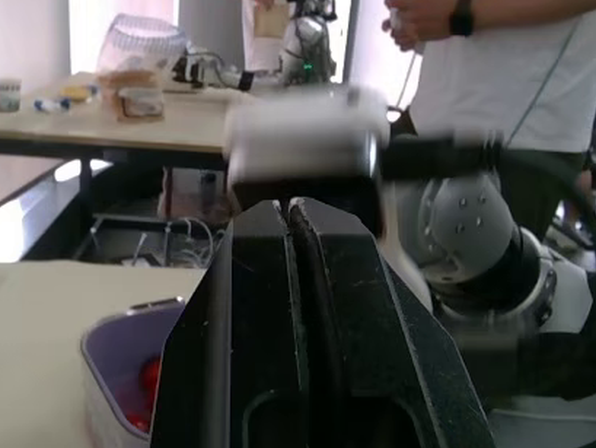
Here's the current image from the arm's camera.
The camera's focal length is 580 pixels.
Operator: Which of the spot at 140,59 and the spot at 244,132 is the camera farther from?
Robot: Looks like the spot at 140,59.
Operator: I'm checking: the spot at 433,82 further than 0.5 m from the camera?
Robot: yes
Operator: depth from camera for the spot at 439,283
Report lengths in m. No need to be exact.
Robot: Its depth is about 0.32 m.
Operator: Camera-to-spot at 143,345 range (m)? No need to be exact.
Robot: The spot at 143,345 sits about 0.43 m away.
